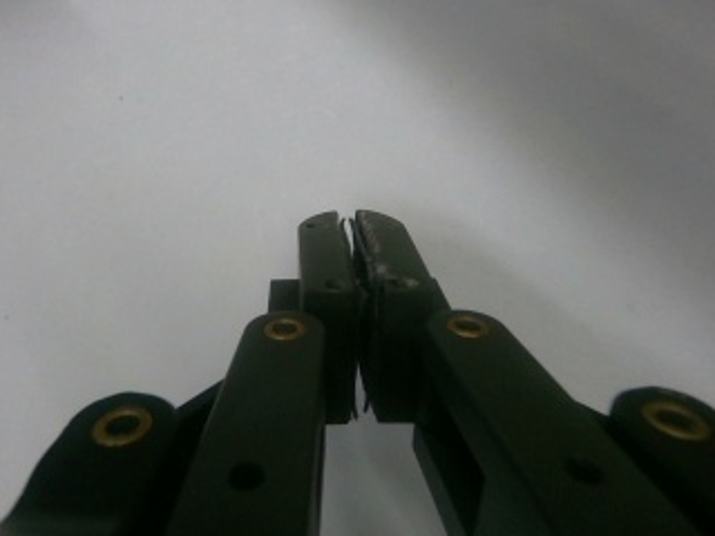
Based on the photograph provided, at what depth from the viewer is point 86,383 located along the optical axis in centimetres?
11.8

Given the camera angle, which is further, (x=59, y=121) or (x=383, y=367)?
(x=59, y=121)

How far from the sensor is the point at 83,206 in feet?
0.45

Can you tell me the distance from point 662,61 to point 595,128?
25mm

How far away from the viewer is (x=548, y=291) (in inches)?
4.34

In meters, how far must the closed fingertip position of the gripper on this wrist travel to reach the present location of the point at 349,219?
0.02

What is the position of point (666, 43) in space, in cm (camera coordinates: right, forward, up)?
(7.6, 12.7, 5.6)

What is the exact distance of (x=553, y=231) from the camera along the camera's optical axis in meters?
0.12

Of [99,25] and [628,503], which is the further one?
[99,25]

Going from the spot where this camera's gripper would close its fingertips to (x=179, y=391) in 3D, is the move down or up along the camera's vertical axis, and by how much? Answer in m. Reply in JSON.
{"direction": "down", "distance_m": 0.024}

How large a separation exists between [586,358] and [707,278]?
3.0 cm

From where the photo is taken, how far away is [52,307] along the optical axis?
0.418 feet

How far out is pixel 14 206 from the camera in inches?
5.58

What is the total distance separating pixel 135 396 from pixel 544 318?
8.4cm

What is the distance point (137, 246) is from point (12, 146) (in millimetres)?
66

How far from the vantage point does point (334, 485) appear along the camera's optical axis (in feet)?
0.34

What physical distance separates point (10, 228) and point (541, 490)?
0.515ft

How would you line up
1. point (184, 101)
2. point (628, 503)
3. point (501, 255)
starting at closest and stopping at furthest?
point (628, 503) → point (501, 255) → point (184, 101)

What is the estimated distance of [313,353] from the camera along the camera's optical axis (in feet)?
0.23

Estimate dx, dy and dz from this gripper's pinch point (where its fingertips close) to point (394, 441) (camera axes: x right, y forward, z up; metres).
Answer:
(0.009, -0.009, -0.030)

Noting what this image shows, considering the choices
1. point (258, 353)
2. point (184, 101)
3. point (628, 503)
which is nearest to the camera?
point (628, 503)

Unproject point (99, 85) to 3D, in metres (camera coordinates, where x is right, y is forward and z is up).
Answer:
(-0.085, 0.153, 0.060)

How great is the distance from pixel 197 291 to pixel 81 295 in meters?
0.04

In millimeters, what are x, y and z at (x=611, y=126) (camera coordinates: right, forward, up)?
(60, 121, 34)

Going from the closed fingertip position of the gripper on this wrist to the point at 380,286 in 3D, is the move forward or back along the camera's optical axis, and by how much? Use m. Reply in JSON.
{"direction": "back", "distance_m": 0.031}

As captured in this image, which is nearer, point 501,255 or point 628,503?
point 628,503

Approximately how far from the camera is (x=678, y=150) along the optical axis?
117mm
